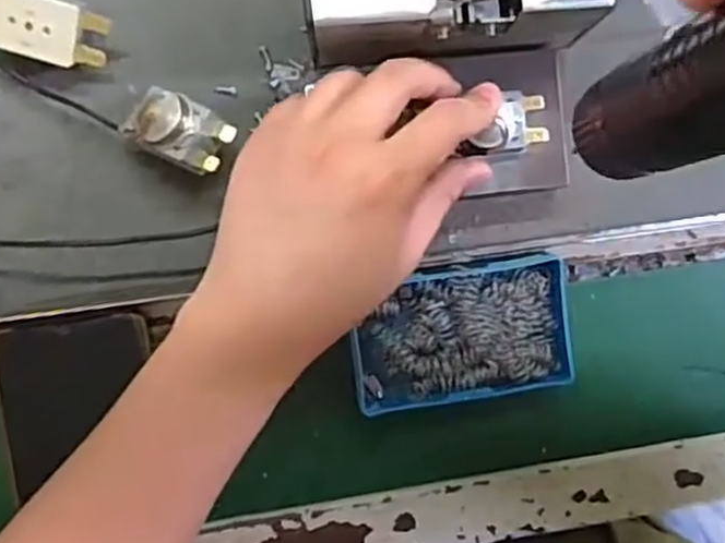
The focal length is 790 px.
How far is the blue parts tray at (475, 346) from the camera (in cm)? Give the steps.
Endpoints: (351, 351), (568, 316)
Real size ≈ 11.8 cm
Apparent size = √((568 − 351)² + (351 − 316)²) = 220 px
Distance = focal length × real size / apparent size = 790 × 11.8 / 220 = 42.4 cm
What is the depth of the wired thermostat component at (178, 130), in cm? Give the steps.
Endpoints: (129, 115), (220, 163)
Real size ≈ 4.8 cm
Apparent size = √((220 − 129)² + (163 − 115)²) = 103 px
Distance = focal length × real size / apparent size = 790 × 4.8 / 103 = 36.8 cm
